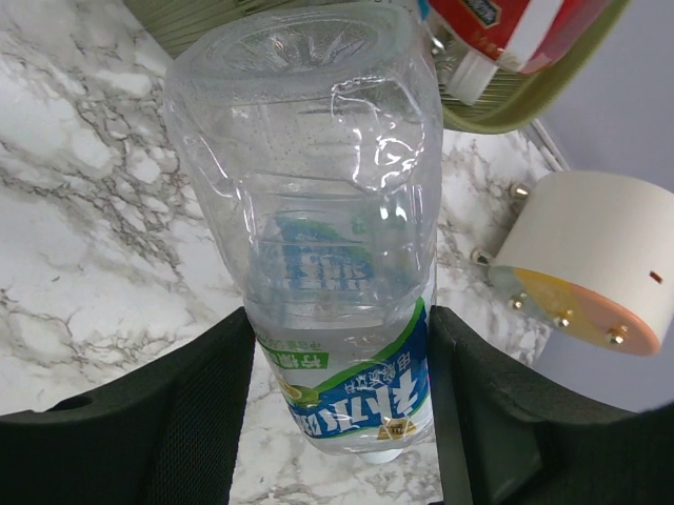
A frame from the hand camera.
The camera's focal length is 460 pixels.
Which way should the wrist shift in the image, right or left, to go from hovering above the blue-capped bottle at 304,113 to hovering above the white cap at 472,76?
right
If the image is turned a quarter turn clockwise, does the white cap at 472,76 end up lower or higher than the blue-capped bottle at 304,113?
lower
